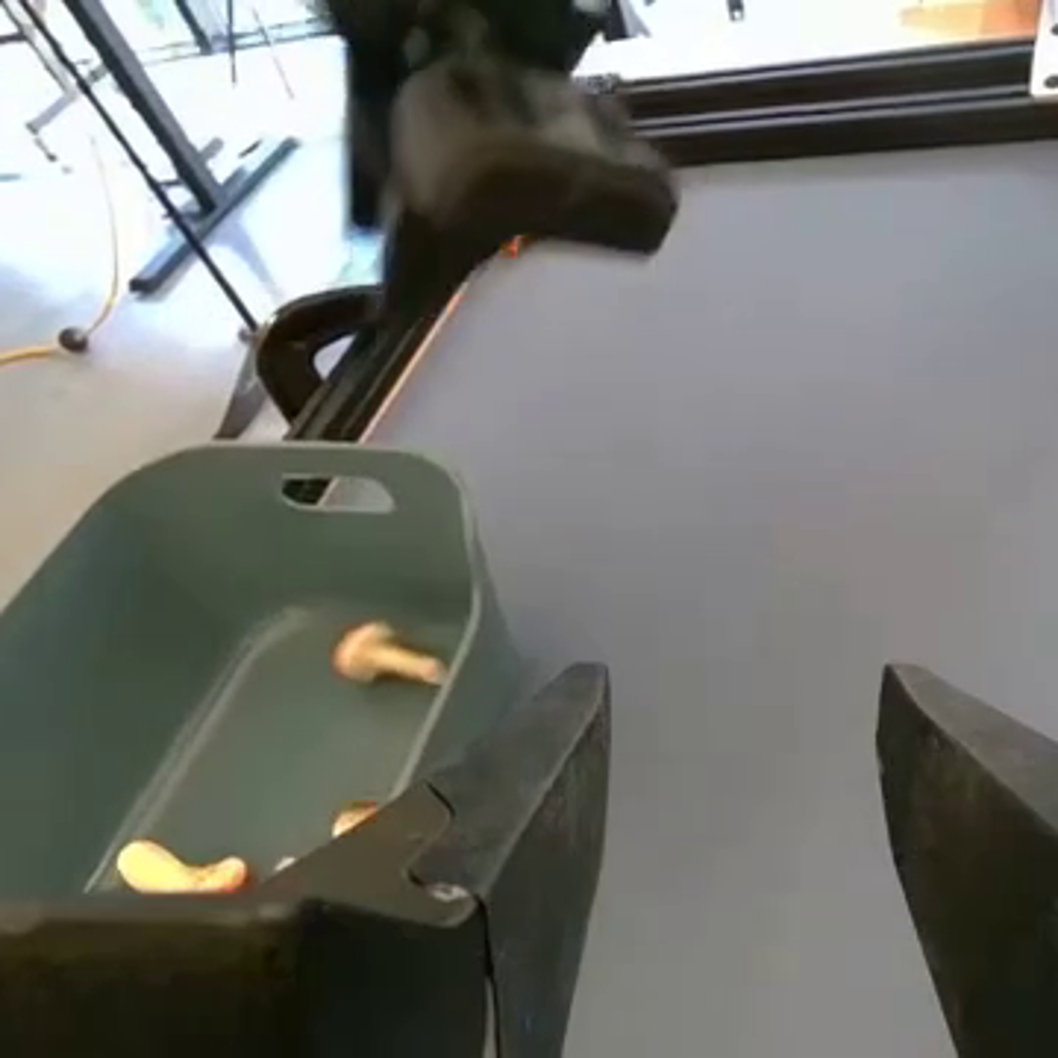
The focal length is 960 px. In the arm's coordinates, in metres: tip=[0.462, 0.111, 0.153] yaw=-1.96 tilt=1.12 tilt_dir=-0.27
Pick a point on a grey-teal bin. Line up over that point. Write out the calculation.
Grey-teal bin: at (145, 715)
Going straight down, the gripper lands: below the image
Gap right in the image ≈ -0.223 m
Gap up in the image ≈ 0.113 m
Image right, in the arm's axes = (cos(yaw), sin(yaw)) = (cos(-1.96), sin(-1.96)) = (-0.379, -0.925)
Image up, in the arm's axes = (-sin(yaw), cos(yaw)) = (0.925, -0.379)
Move = gap right × image right + gap up × image up = -0.223 × (-0.379, -0.925) + 0.113 × (0.925, -0.379) = (0.189, 0.163) m
Target = tip + move = (0.462, 0.111) + (0.189, 0.163) = (0.651, 0.274) m
Distance to move = √(0.189² + 0.163²) = 0.250 m
Lined up already (within 0.02 m)? 0.250 ≥ 0.02, so no
